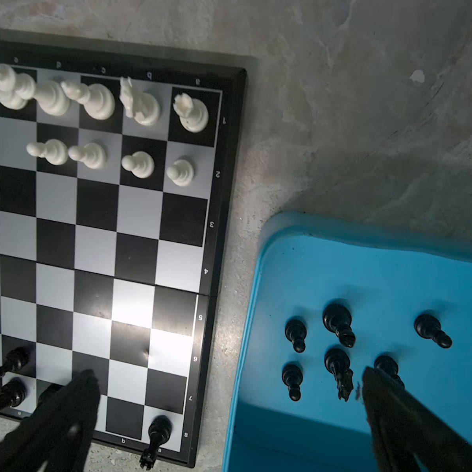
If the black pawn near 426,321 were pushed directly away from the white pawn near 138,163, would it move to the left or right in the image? right
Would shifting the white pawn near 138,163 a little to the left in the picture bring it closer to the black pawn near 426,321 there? no
